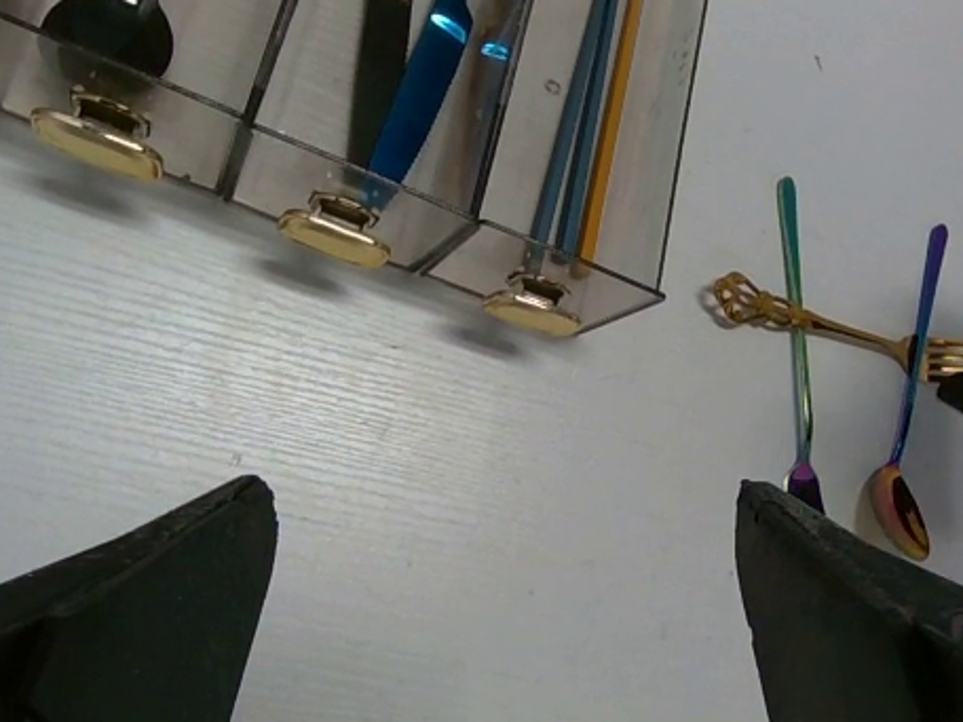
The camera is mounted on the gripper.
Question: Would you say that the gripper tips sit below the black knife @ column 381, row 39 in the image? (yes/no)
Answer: Yes.

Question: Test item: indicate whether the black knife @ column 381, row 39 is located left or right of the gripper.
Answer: Left, no doubt.

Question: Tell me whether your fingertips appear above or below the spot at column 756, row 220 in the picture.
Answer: In the picture, the fingertips are below the spot at column 756, row 220.

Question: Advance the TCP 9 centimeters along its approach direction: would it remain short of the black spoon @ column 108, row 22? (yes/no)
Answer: yes

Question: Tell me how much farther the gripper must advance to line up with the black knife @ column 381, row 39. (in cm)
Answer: 25.3 centimeters in the pointing direction.

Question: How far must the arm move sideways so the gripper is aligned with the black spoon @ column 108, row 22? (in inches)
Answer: From here, 5.7 inches left.

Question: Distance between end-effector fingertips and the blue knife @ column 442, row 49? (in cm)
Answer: Around 26.4 centimeters to the blue knife @ column 442, row 49.

